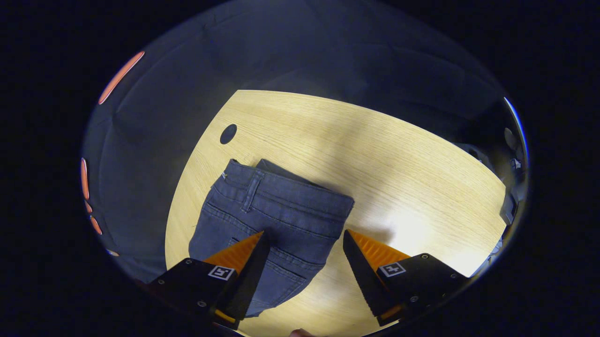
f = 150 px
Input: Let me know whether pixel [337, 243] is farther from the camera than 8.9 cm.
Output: Yep.
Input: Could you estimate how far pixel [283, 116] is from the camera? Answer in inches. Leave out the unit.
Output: 10.3
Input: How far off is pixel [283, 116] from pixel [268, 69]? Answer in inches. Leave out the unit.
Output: 12.0
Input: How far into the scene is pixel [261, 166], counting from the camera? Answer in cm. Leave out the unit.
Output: 22.9
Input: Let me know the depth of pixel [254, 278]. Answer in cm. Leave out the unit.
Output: 8.2
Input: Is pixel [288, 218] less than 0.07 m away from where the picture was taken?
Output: Nope.
